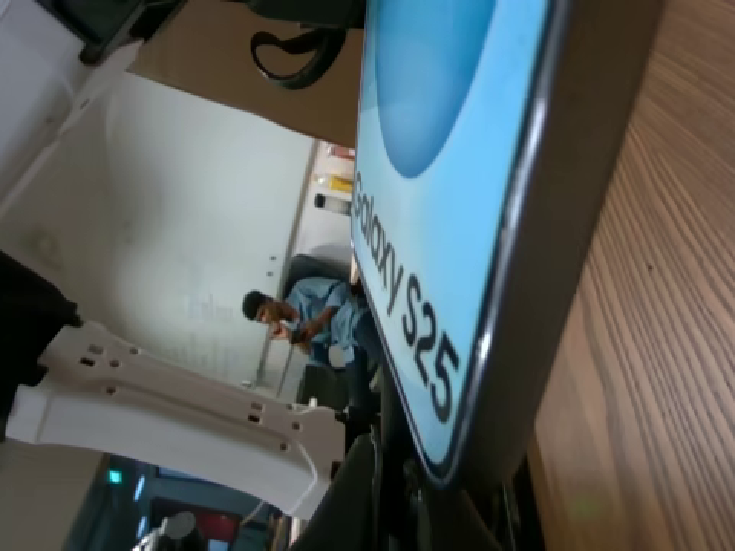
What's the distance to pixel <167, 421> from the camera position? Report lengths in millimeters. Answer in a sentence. In camera coordinates, pixel <167, 421> has a depth of 310 millimeters.
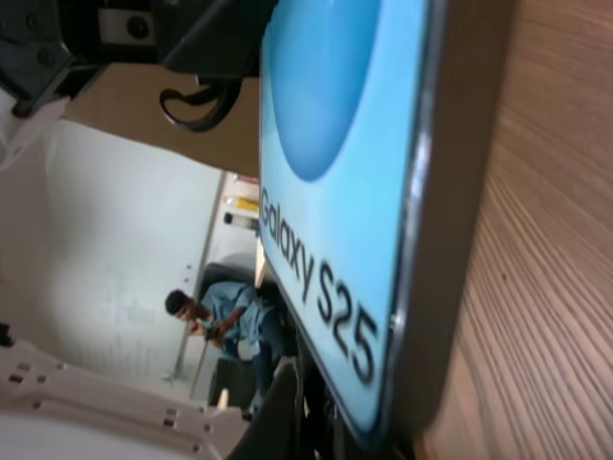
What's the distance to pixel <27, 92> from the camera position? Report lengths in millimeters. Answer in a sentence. In camera coordinates, pixel <27, 92> has a depth of 181 millimeters.
